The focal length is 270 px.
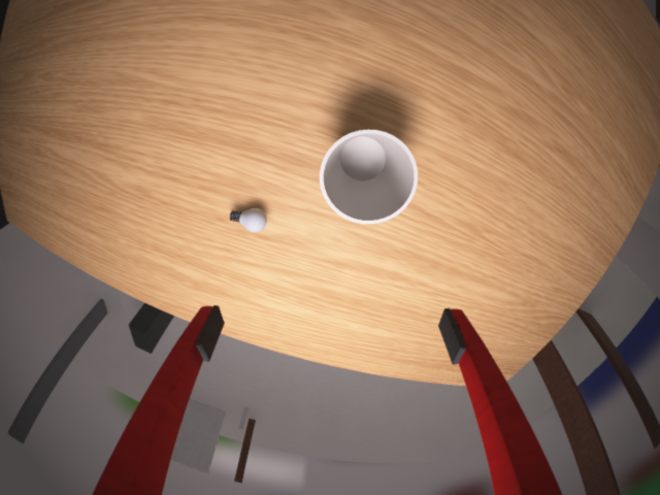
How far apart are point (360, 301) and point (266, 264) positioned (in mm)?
146

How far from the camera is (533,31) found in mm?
176

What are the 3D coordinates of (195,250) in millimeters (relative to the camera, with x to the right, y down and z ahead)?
(-196, 4, 355)

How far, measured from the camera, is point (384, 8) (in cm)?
19.4

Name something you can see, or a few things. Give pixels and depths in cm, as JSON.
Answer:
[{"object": "cup", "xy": [368, 176], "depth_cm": 28.9}, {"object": "bulb", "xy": [250, 219], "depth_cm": 29.7}]

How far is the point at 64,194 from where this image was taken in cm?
31.2

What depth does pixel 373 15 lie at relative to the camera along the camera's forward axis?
7.85 inches

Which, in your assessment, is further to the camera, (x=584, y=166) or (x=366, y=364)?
(x=366, y=364)

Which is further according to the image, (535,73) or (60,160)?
(60,160)

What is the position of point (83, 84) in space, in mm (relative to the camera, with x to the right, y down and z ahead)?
(-369, -244, 220)

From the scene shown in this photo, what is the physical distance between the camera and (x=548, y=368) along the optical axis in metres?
1.031

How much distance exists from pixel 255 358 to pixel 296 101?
206.5 centimetres

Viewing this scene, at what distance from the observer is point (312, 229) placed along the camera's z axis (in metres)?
0.330

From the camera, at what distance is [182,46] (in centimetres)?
21.5

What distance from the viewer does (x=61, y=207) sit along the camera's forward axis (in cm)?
32.6

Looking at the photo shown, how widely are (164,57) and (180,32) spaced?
0.120 feet

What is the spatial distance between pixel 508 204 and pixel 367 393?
90.95 inches

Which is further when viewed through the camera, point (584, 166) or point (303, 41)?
point (584, 166)
